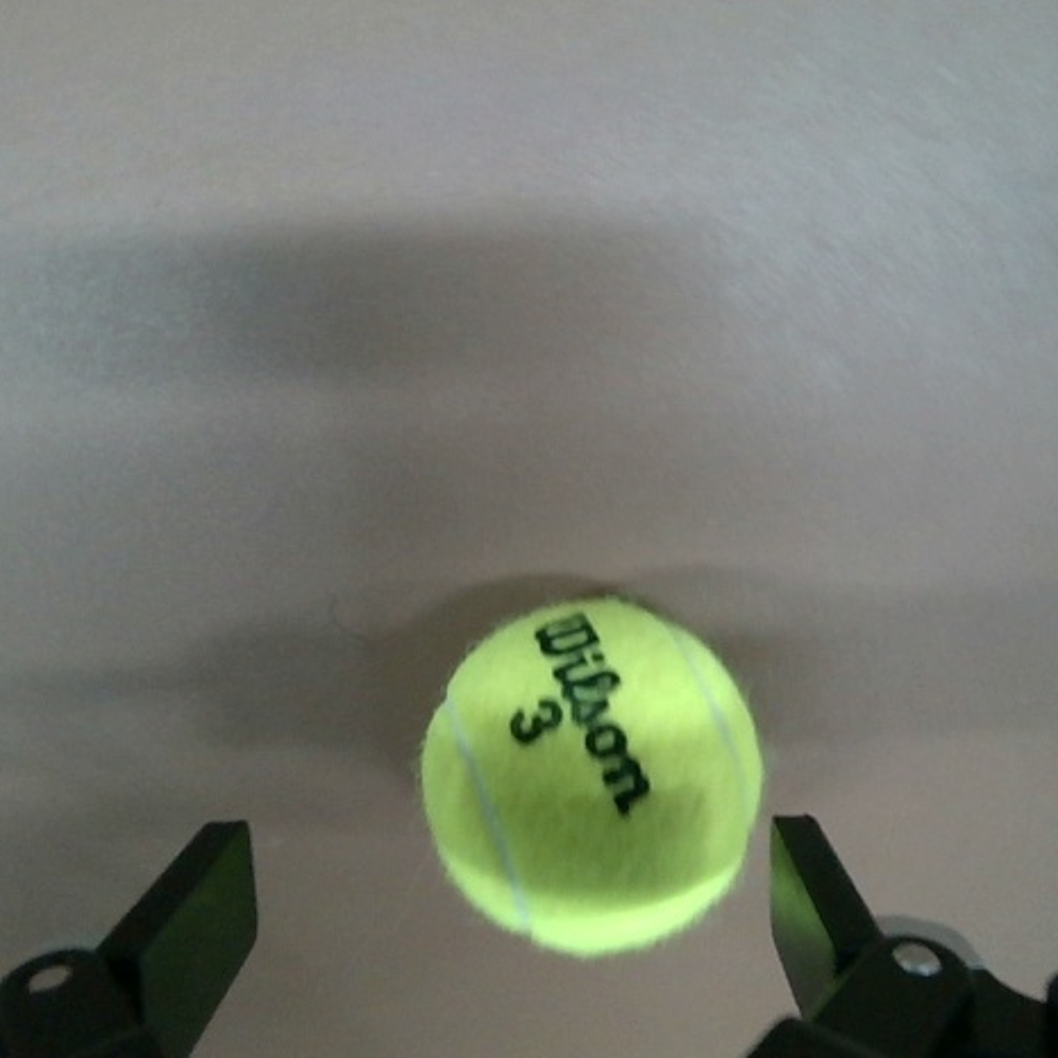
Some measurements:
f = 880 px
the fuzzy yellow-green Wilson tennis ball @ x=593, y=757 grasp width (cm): 6
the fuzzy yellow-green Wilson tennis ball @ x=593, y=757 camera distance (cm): 15
